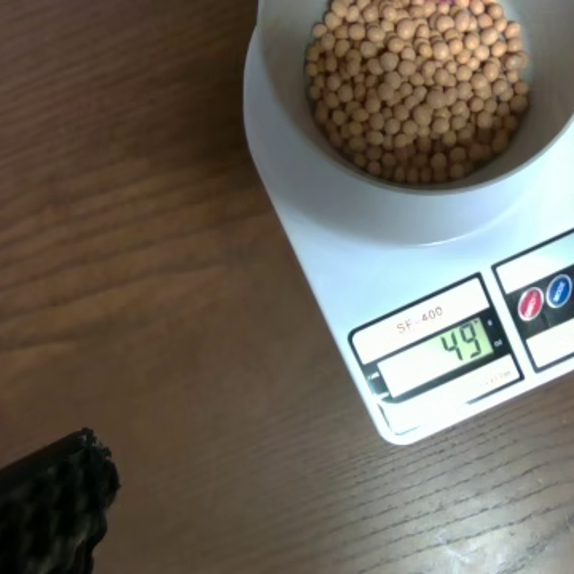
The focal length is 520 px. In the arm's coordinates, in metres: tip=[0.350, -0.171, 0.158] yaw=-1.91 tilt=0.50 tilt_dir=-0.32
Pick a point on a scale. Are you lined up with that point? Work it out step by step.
Scale: pixel (487, 286)
Spot straight below the gripper: (358, 375)
Gap right in the image ≈ 0.058 m
Gap up in the image ≈ 0.042 m
Image right, in the arm's axes = (cos(yaw), sin(yaw)) = (cos(-1.91), sin(-1.91)) = (-0.333, -0.943)
Image up, in the arm's axes = (-sin(yaw), cos(yaw)) = (0.943, -0.333)
Move = gap right * image right + gap up * image up = 0.058 * (-0.333, -0.943) + 0.042 * (0.943, -0.333) = (0.020, -0.069) m
Target = tip + move = (0.350, -0.171) + (0.020, -0.069) = (0.370, -0.240) m
Length of the move = sqrt(0.020^2 + (-0.069)^2) = 0.072 m
Lined up (within 0.02 m)? 0.072 >= 0.02, so no
